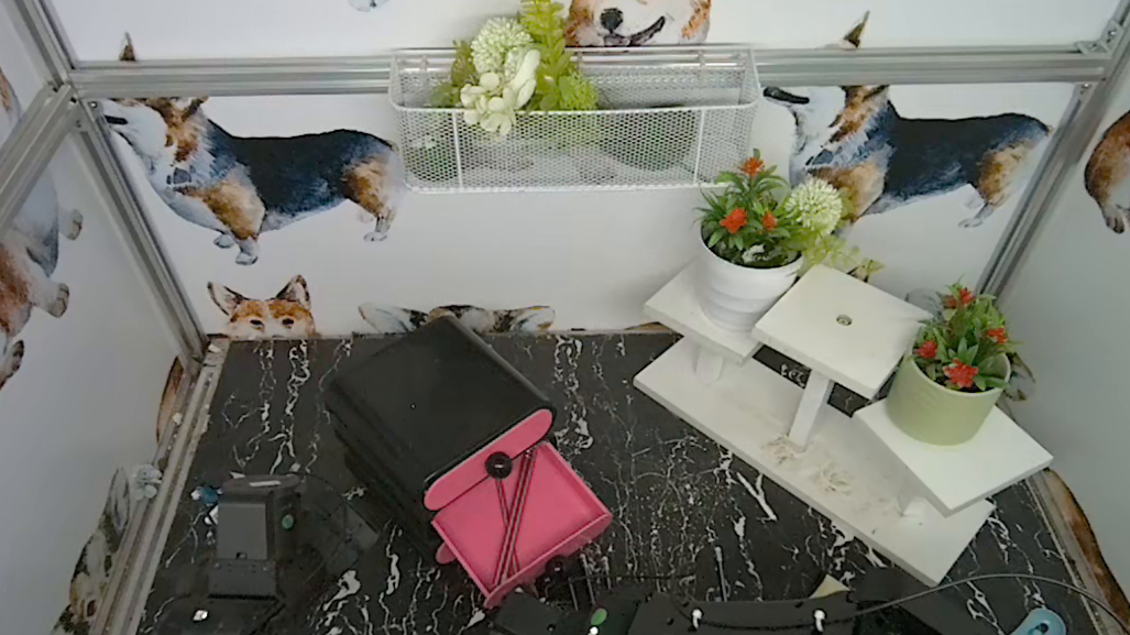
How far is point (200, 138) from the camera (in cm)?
101.9
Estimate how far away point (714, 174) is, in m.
0.92
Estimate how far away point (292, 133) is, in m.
1.02
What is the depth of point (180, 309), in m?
1.20
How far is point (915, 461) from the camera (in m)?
0.90
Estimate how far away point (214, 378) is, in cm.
121.6
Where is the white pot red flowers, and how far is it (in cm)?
(756, 232), 92.1 cm
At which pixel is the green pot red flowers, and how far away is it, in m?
(947, 386), 0.834 m
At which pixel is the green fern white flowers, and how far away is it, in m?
(503, 69), 0.810 m
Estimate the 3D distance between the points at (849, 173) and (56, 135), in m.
0.95
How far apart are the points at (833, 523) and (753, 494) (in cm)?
10.3
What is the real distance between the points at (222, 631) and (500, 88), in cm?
56.1
